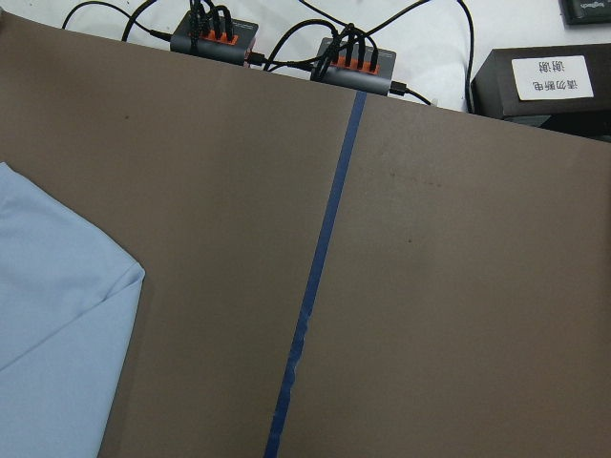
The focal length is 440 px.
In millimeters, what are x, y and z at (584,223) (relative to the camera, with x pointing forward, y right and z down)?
(399, 252, -3)

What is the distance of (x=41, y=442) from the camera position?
14.34 inches

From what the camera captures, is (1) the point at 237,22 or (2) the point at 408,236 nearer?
(2) the point at 408,236

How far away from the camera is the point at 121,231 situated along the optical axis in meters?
0.405

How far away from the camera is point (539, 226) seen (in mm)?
399

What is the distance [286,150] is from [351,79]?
156 mm

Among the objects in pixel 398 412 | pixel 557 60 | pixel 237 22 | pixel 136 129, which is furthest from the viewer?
pixel 237 22

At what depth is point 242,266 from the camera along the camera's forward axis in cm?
39.5

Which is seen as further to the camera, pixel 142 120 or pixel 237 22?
pixel 237 22

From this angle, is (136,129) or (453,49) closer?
(136,129)

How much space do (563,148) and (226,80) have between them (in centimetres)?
32.9

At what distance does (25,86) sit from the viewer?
17.27 inches

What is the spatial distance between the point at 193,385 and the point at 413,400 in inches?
7.30

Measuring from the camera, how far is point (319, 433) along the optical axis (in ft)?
1.190

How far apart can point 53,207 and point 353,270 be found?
0.283 meters

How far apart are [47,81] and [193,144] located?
165 mm

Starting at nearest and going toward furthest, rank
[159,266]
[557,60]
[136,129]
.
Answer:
[159,266] → [136,129] → [557,60]

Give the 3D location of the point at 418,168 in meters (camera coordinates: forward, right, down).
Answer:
(0.413, 0.105, -0.055)

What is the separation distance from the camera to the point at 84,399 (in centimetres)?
37.1

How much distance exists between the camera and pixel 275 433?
363 millimetres

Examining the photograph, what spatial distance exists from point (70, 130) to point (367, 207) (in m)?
0.296

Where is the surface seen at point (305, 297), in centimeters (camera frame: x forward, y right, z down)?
(38.8, -0.1, 6.1)

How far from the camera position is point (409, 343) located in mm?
378
